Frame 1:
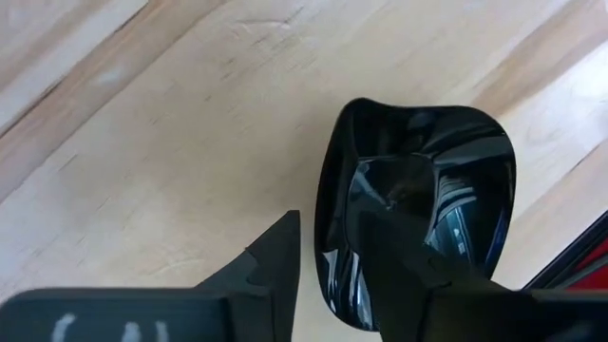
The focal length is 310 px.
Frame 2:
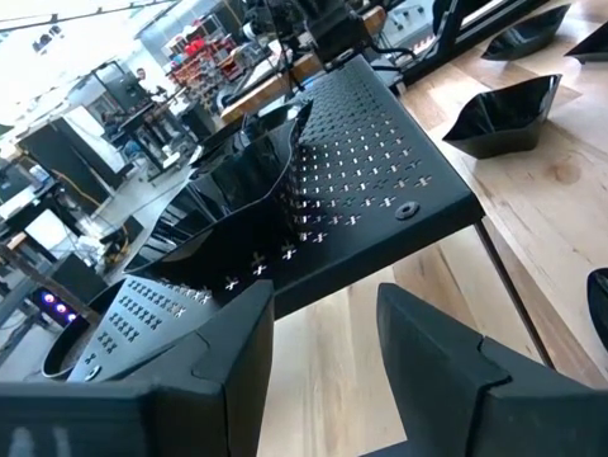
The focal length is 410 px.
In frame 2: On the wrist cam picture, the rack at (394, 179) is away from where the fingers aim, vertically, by 1.4 cm up.
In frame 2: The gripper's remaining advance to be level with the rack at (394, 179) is 8.6 cm.
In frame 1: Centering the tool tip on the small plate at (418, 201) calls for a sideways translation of 3.1 cm to the right.
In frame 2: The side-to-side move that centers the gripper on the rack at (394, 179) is 3.4 cm to the right.
